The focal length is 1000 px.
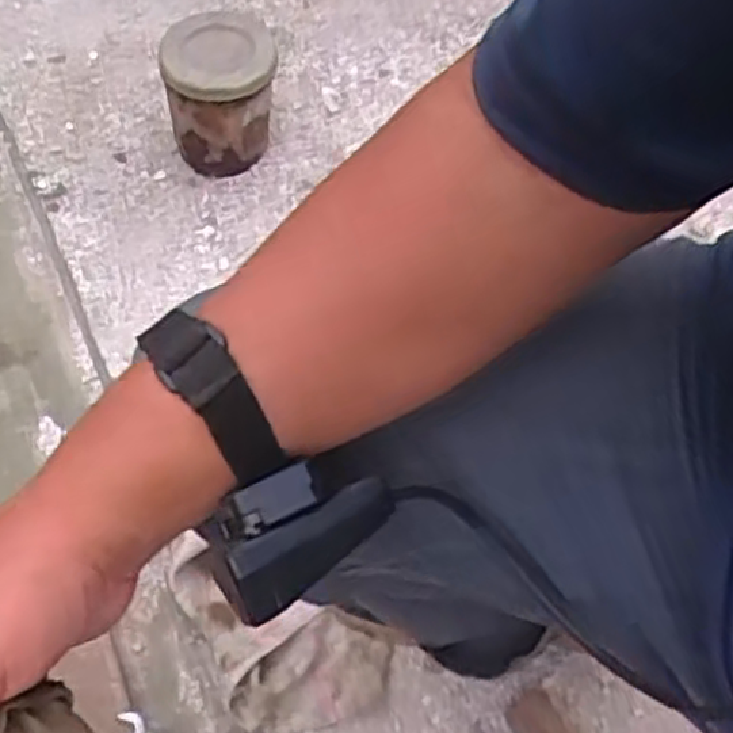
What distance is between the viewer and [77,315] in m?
1.011

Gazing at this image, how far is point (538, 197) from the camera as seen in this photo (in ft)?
1.128

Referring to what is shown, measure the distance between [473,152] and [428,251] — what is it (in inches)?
1.44

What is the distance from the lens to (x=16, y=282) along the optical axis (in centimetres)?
104.0

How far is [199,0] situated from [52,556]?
1.098m

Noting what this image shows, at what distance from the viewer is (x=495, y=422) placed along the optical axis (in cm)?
43.9

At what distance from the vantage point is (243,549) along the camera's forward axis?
0.364 m

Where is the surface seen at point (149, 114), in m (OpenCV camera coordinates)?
(-0.265, -0.307, 1.192)

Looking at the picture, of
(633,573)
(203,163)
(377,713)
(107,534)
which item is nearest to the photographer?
(107,534)

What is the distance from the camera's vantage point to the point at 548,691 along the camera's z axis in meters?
0.810

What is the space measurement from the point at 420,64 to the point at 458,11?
0.332 ft

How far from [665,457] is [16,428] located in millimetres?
700

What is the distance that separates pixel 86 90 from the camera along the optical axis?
1.218 m

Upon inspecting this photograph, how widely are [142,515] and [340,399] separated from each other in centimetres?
8.4

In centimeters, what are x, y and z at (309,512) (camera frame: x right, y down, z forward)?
(-2.2, 5.4, 36.8)

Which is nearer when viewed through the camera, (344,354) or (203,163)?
(344,354)

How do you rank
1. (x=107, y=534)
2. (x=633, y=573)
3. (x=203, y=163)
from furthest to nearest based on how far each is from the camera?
(x=203, y=163), (x=633, y=573), (x=107, y=534)

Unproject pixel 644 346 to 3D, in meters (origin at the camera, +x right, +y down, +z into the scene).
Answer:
(0.114, -0.009, 0.429)

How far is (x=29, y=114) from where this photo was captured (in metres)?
1.202

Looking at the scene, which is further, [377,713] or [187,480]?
[377,713]

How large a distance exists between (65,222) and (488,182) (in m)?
0.854

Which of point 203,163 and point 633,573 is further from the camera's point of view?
point 203,163

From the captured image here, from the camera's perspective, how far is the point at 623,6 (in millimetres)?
279
